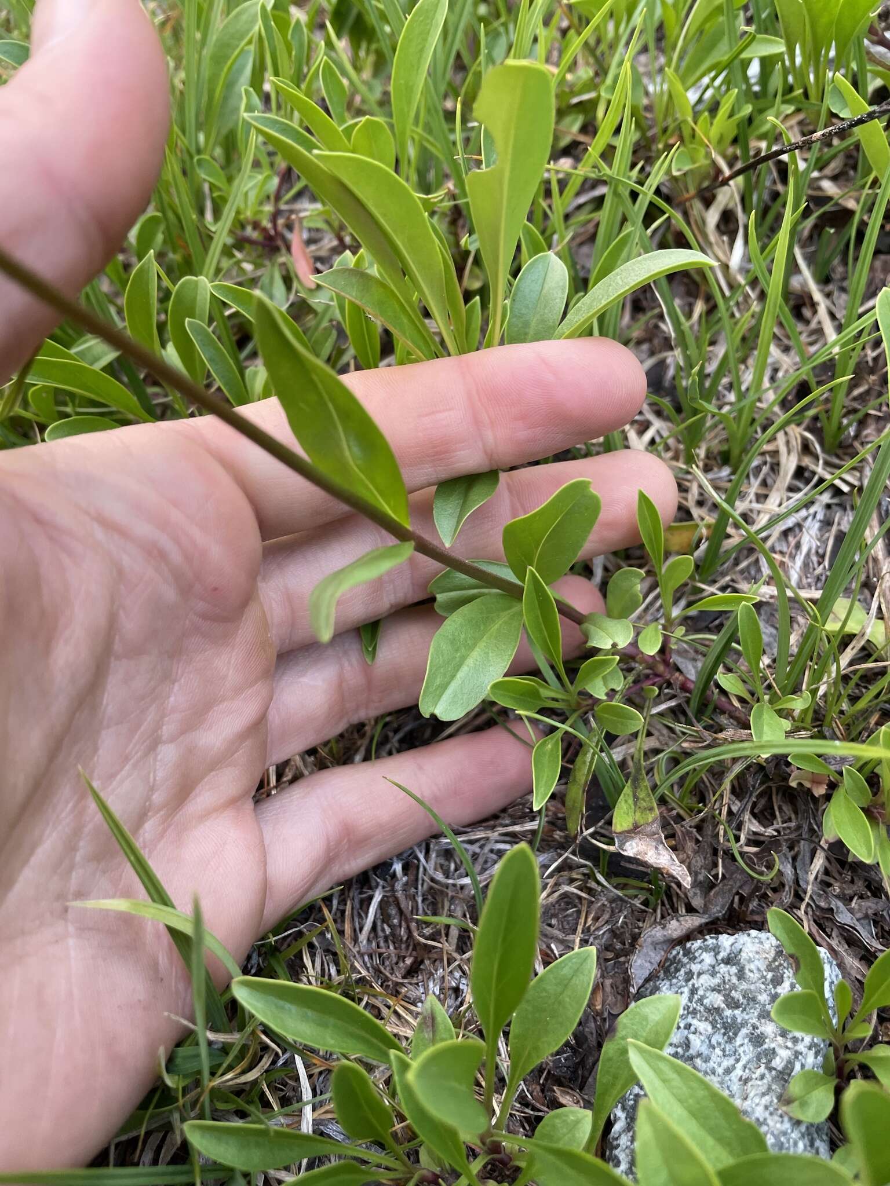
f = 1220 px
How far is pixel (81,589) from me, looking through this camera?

0.243 metres

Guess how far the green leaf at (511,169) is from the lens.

0.213 metres

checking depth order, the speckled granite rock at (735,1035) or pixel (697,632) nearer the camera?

the speckled granite rock at (735,1035)

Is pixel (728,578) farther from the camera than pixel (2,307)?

yes

